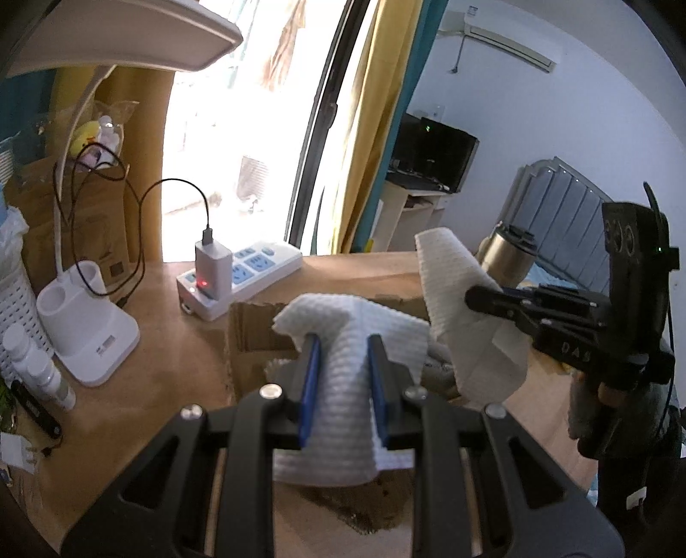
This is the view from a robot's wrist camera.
Where in the image can you see any cloth? -> 343,386
Compute the depth of the box at 253,331 in camera coordinates. Answer in inches. Digits only. -> 9.5
